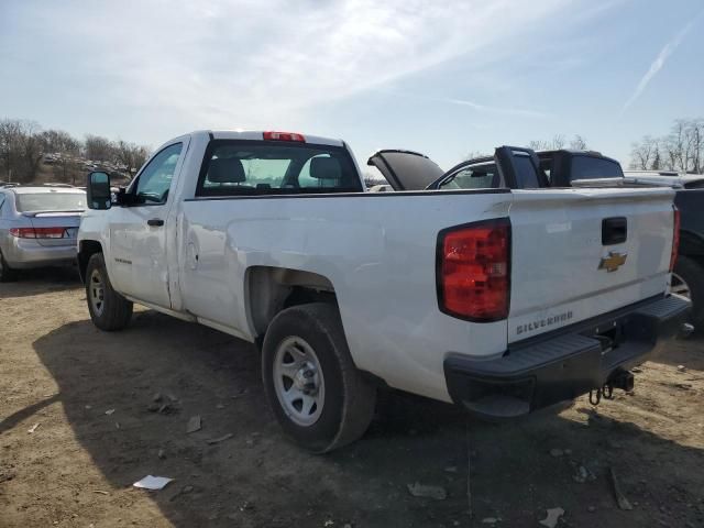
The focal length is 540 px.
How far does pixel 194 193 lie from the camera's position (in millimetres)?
4203

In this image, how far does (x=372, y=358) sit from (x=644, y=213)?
67.6 inches

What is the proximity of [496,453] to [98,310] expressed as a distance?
473 centimetres

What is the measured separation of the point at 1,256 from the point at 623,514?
10.2 metres

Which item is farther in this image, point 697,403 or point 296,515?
point 697,403

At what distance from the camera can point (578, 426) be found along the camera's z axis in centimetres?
346

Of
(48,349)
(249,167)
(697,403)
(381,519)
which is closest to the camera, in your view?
(381,519)

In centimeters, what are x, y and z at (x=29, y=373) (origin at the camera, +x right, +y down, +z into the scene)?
(-283, 96, 474)

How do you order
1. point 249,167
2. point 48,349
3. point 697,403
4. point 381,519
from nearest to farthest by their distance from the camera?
point 381,519 < point 697,403 < point 249,167 < point 48,349

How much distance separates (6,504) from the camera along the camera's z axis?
2.79 meters

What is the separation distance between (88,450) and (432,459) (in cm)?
210

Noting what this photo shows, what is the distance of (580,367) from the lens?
2418 millimetres

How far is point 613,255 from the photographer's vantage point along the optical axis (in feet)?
9.13

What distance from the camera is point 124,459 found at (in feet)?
10.6

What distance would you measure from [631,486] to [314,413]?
172 centimetres

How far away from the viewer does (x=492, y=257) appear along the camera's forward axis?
2.19 metres

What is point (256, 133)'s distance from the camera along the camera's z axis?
463 centimetres

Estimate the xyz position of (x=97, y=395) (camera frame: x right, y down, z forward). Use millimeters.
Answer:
(-1979, 1022, 4211)

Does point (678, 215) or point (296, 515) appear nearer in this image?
point (296, 515)

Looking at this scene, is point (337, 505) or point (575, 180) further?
point (575, 180)

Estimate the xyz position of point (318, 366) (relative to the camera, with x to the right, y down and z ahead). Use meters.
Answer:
(-0.19, 0.57, 3.00)

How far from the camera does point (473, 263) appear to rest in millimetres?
2195

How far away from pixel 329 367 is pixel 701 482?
2.02 m
